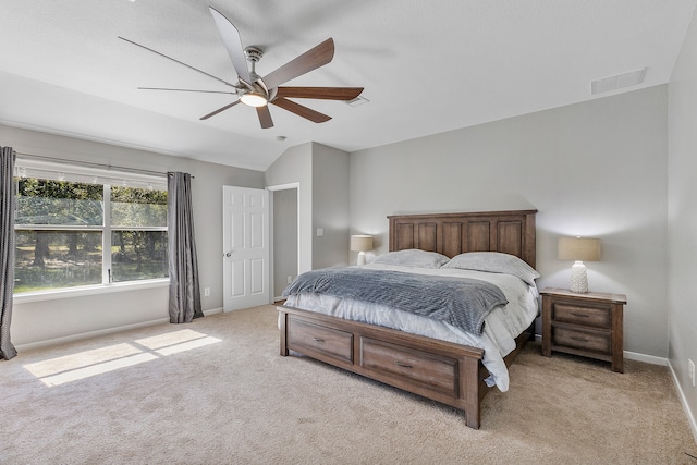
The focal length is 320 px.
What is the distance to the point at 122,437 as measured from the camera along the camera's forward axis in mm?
2020

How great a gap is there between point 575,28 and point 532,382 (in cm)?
270

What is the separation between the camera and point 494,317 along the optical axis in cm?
235

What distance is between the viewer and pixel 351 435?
2.03m

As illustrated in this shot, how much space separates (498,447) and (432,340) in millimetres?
694

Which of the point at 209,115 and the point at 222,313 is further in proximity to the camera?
the point at 222,313

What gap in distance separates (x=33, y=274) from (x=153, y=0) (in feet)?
11.1

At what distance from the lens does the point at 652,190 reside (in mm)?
3113

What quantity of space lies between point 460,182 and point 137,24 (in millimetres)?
3738

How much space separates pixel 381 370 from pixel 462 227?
2392mm

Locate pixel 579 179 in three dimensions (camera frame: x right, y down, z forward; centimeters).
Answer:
(250, -58, 350)

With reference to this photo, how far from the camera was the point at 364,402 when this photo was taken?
241 centimetres

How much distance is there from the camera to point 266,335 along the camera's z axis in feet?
12.9

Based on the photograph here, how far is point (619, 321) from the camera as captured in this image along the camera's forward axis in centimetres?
286

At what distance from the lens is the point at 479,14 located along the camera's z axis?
2084 mm

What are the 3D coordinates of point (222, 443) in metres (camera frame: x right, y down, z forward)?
(-0.76, 1.28, 1.96)

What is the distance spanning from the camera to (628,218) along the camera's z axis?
3.23 m

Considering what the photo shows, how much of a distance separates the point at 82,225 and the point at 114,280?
777mm

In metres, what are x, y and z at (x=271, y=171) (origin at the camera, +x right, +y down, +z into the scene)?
(-1.34, -1.07, 5.66)

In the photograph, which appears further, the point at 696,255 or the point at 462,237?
the point at 462,237

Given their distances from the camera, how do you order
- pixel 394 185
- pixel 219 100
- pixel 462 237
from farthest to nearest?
pixel 394 185, pixel 462 237, pixel 219 100

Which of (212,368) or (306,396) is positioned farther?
(212,368)

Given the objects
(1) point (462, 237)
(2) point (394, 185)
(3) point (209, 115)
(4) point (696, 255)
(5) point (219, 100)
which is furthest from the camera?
(2) point (394, 185)
